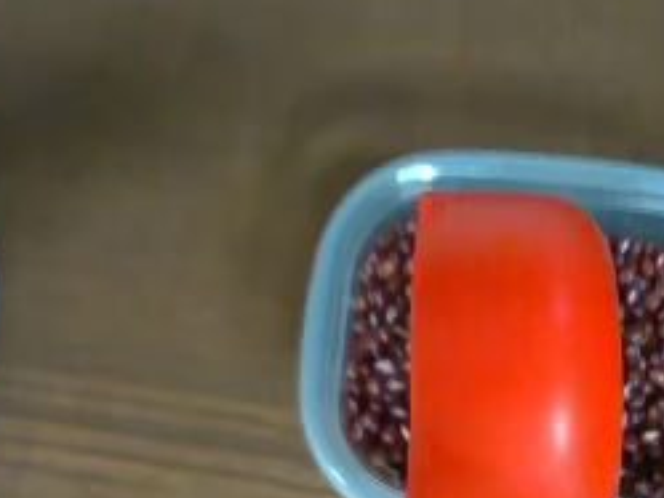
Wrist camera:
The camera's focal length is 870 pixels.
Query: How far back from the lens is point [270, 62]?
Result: It's 36.7 cm away.
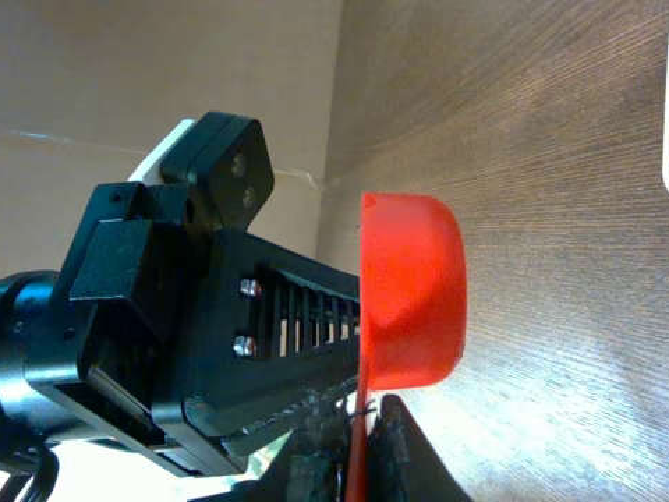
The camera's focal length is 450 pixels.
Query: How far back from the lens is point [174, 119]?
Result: It's 82.1 cm away.
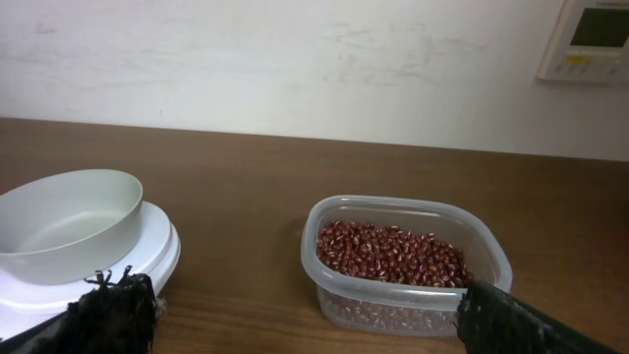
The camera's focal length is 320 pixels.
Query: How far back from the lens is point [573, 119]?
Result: It's 56.3 cm away.
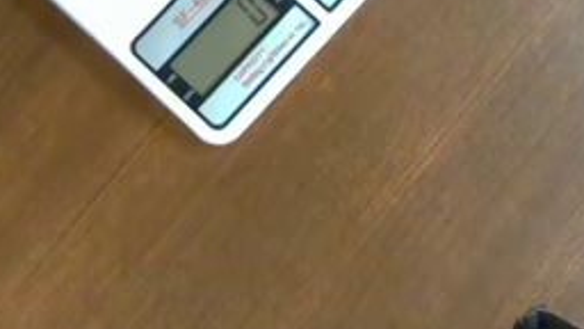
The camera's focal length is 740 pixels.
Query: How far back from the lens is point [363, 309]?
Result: It's 33.9 cm away.
